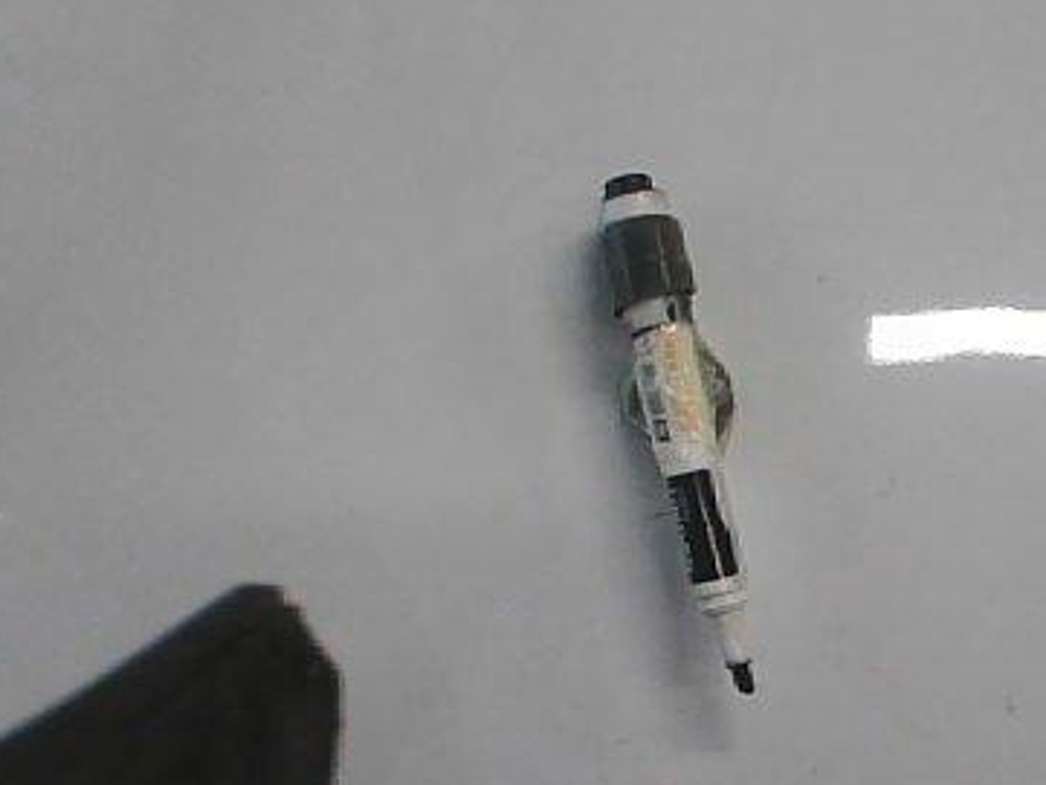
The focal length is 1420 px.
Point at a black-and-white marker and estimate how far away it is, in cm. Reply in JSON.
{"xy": [682, 435], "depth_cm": 37.3}
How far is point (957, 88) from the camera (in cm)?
39.7
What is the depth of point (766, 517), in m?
0.395
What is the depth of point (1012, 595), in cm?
39.1
